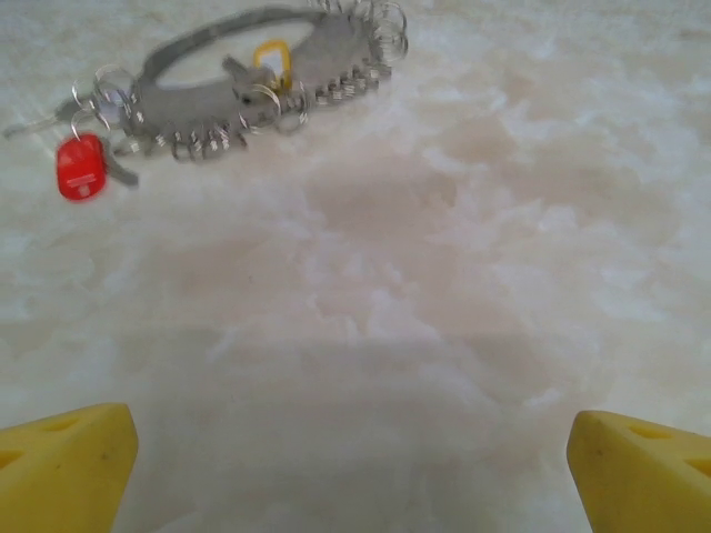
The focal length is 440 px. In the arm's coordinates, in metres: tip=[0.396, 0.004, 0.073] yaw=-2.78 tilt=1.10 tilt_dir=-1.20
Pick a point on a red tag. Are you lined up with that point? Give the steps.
Red tag: at (80, 156)
Where the gripper would land if lowered straight down: (352, 482)
Offset right in the image ≈ -0.138 m
Offset up in the image ≈ 0.147 m
Image right, in the arm's axes = (cos(yaw), sin(yaw)) = (cos(-2.78), sin(-2.78)) = (-0.935, -0.354)
Image up, in the arm's axes = (-sin(yaw), cos(yaw)) = (0.354, -0.935)
Move = offset right · image right + offset up · image up = -0.138 · (-0.935, -0.354) + 0.147 · (0.354, -0.935) = (0.181, -0.089) m
Goal = tip + move = (0.396, 0.004) + (0.181, -0.089) = (0.577, -0.085) m
Length of the move = √(0.181² + (-0.089)²) = 0.202 m
Lined up (within 0.02 m)? 0.202 ≥ 0.02, so no
